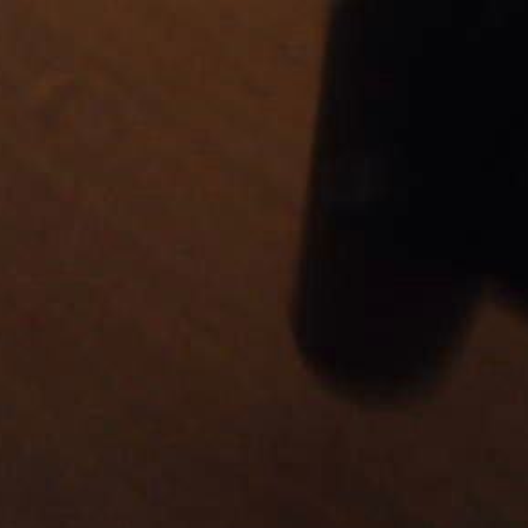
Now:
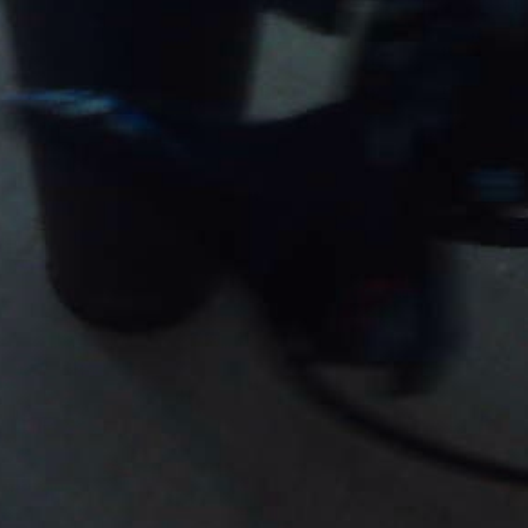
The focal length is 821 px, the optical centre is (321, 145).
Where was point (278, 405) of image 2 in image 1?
[371, 487]
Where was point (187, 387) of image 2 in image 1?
[297, 467]
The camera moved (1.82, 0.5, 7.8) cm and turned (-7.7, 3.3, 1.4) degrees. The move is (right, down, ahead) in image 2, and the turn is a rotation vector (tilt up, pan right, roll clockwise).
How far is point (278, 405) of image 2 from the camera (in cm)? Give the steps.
Same point in image 1: (371, 487)
Lens distortion: small
Corrected for the turn = (371, 487) rotated by (7.7, -3.3, -1.4) degrees = (329, 362)
Parallax in x = 329 − 278 = 51 px
Pixels from centre = 329 − 321 = 8 px
Depth = (focal length × move right − pixels from centre × move ahead) / parallax = (821 × 1.82 − 8 × 7.8) / 51 = (1494.22 − 62.4) / 51 = 1431.82 / 51 = 28.1 cm
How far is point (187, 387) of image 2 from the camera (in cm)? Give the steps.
Same point in image 1: (297, 467)
Lens distortion: small
Corrected for the turn = (297, 467) rotated by (7.7, -3.3, -1.4) degrees = (258, 347)
Parallax in x = 258 − 187 = 71 px
Pixels from centre = 258 − 321 = -63 px
Depth = (focal length × move right − pixels from centre × move ahead) / parallax = (821 × 1.82 − (-63) × 7.8) / 71 = (1494.22 − (-491.4)) / 71 = 1985.62 / 71 = 28.0 cm
